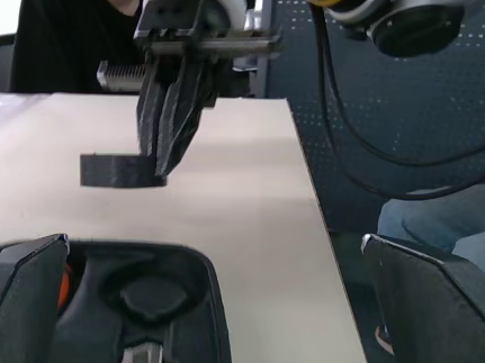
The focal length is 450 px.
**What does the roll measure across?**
0.019 metres.

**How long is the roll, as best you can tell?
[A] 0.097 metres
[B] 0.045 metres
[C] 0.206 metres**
B

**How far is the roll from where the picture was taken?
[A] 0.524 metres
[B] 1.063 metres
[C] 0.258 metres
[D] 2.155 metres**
C

